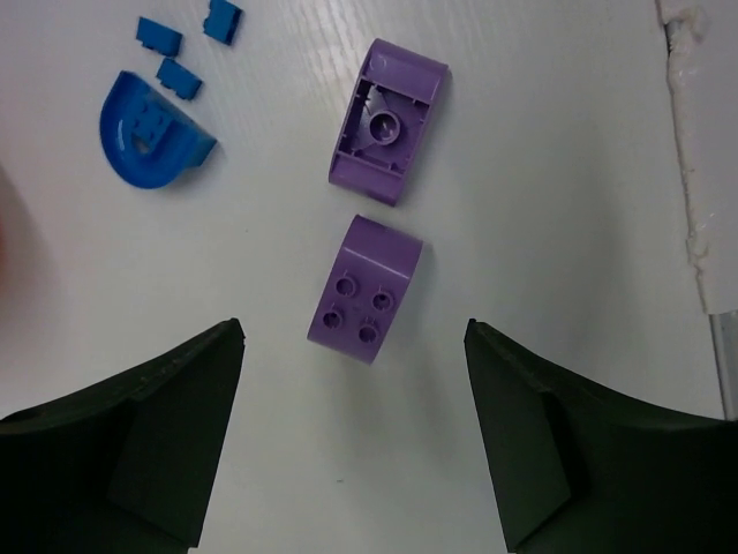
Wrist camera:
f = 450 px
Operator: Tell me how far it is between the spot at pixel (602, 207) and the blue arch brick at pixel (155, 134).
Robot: The actual distance between the spot at pixel (602, 207) and the blue arch brick at pixel (155, 134) is close to 7.8 inches.
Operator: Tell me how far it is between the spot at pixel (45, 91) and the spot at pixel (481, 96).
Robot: The actual distance between the spot at pixel (45, 91) and the spot at pixel (481, 96) is close to 8.0 inches.
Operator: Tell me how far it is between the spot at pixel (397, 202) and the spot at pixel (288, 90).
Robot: The actual distance between the spot at pixel (397, 202) and the spot at pixel (288, 90) is close to 2.7 inches.
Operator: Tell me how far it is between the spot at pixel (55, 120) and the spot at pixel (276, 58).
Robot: The actual distance between the spot at pixel (55, 120) and the spot at pixel (276, 58) is close to 4.5 inches.
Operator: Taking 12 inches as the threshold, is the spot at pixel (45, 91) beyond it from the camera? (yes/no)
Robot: No.
